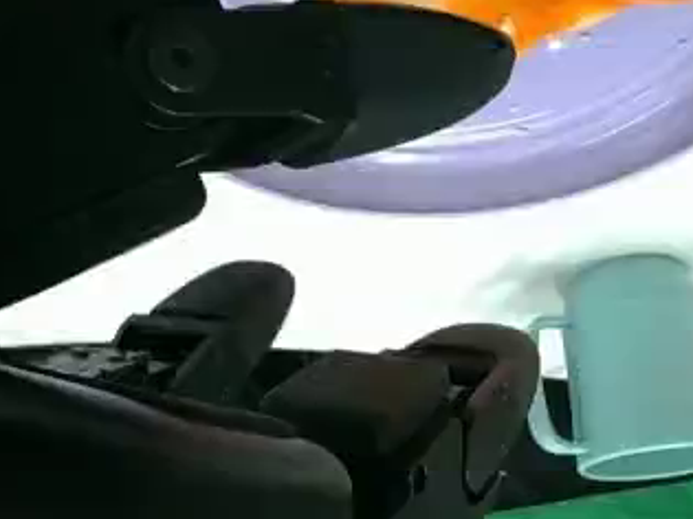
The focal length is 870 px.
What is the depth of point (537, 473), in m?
0.86
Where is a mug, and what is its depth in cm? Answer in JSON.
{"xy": [656, 414], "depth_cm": 38.9}
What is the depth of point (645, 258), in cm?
41.8
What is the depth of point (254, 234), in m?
0.38
